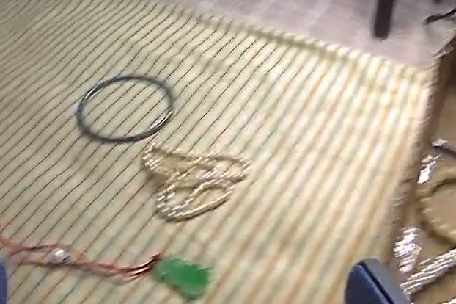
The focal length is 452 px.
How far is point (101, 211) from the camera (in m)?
0.27
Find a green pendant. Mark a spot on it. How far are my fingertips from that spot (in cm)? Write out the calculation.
Where the fingertips would meet: pixel (177, 255), depth ≈ 12.9 cm
Green pendant: pixel (183, 275), depth ≈ 23.4 cm
Forward = object depth - fingertip depth = 23.4 - 12.9 = 10.5 cm
Right of the fingertips ≈ 0.4 cm
Down from the fingertips ≈ 4.1 cm
Distance = √(forward² + right² + down²) = √(10.5² + 0.4² + 4.1²) = 11.3 cm
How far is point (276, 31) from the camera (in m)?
0.36
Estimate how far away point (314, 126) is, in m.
0.30
